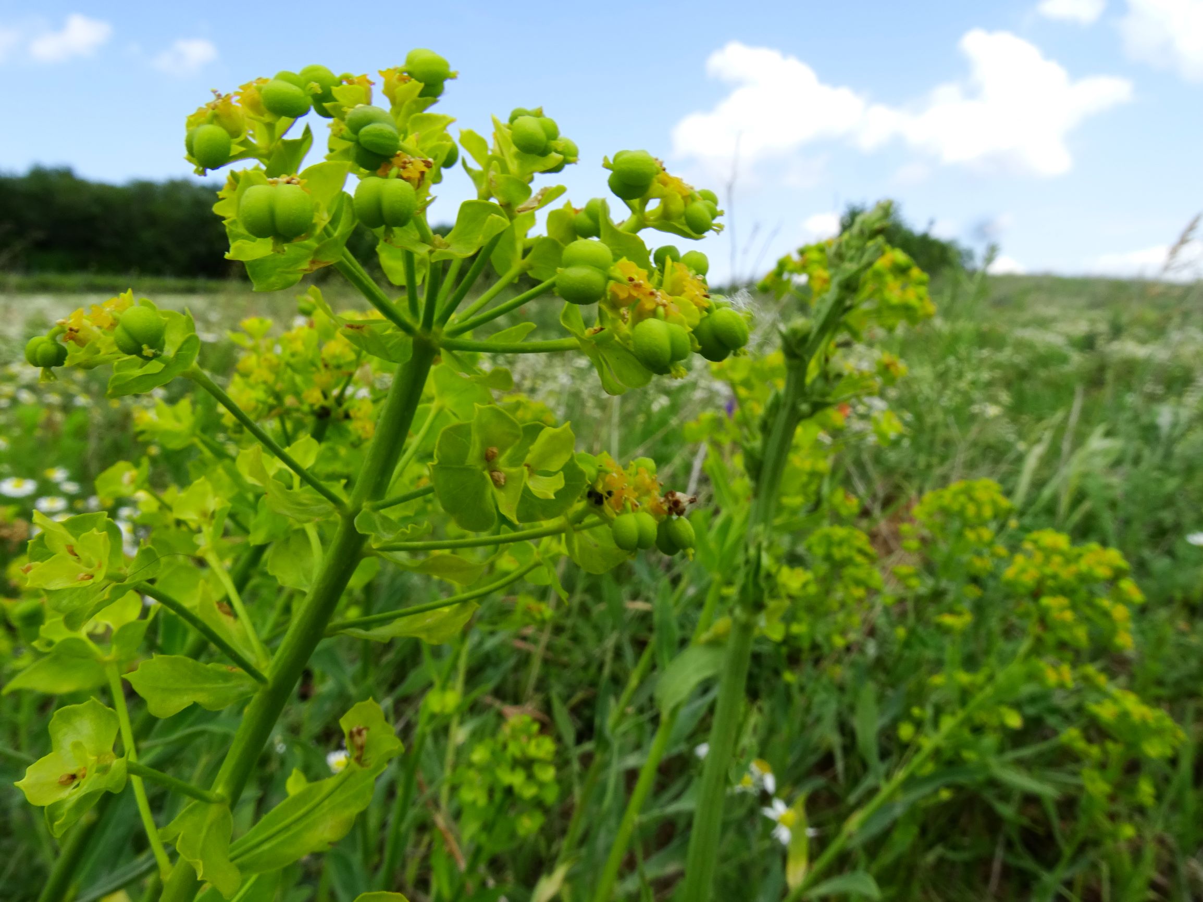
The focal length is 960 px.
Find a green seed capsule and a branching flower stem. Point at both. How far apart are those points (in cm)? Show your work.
Green seed capsule: pixel (275, 211), depth ~ 6.3 cm
Branching flower stem: pixel (262, 436), depth ~ 7.3 cm
Gap in the image plane ~ 1.5 cm
Depth gap = 7.3 - 6.3 = 1.0 cm
Straight-line distance = sqrt(gap in the image plane**2 + depth gap**2) = sqrt(1.5**2 + 1.0**2) = 1.8 cm
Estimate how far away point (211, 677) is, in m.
0.076
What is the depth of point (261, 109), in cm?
7.3
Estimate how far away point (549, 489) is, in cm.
7.0
